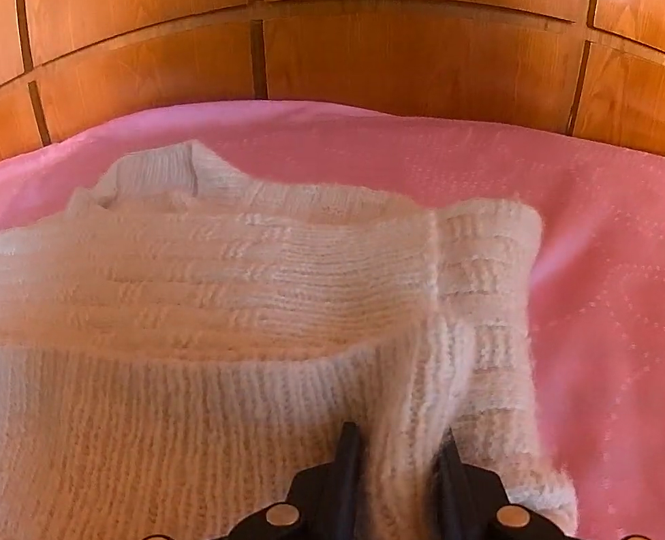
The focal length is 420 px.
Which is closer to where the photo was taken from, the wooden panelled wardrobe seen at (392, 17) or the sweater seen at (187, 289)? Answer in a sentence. Comparing the wooden panelled wardrobe seen at (392, 17) and the sweater seen at (187, 289), the smaller distance from the camera belongs to the sweater.
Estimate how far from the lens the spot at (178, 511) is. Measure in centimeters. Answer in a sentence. The distance from the camera to the spot at (178, 511) is 10.3 cm.
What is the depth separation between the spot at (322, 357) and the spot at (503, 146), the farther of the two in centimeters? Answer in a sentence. Depth-wise, the spot at (503, 146) exceeds the spot at (322, 357) by 22.2 cm.
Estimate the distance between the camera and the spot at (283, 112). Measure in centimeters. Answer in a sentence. The depth at the spot at (283, 112) is 45.5 cm.
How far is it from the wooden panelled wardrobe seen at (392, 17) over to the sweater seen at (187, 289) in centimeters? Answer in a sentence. A string stretched from the wooden panelled wardrobe seen at (392, 17) to the sweater seen at (187, 289) would measure 39.8 cm.
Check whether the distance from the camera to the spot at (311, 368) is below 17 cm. Yes.
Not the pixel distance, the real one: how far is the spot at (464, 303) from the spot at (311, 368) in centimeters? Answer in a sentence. The direct distance between the spot at (464, 303) and the spot at (311, 368) works out to 5.3 cm.
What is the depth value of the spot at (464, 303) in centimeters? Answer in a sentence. Along the camera's viewing axis, the spot at (464, 303) is 13.2 cm out.
